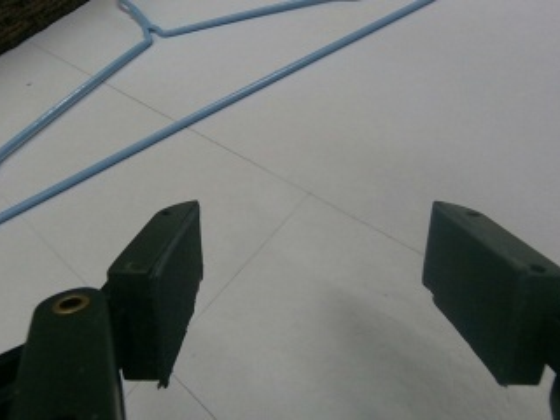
(1) Measure the surface at (475, 69) to the surface at (342, 146), straight line.
A) 0.09 meters
B) 0.05 meters
Solution: A
(2) which one is more distant the surface at (452, 375) or the surface at (289, 308)
A) the surface at (289, 308)
B) the surface at (452, 375)
Solution: A
(3) How much distance separates the camera from the surface at (2, 72)?
A) 0.28 meters
B) 0.09 meters
C) 0.16 meters
D) 0.05 meters
Solution: A
(4) Tell me how far it is between the surface at (371, 111) and the surface at (452, 375).
A) 0.06 meters
B) 0.13 meters
Solution: B
(5) Which is the more faraway one, the surface at (112, 331) or the surface at (371, 111)?
A) the surface at (112, 331)
B) the surface at (371, 111)
Solution: B
(6) Work out how far the surface at (289, 308) is from the surface at (112, 331).
A) 0.17 meters
B) 0.09 meters
Solution: B
(7) does the camera sit more than 0.1 meters from the surface at (342, 146)
A) No
B) Yes
Solution: B
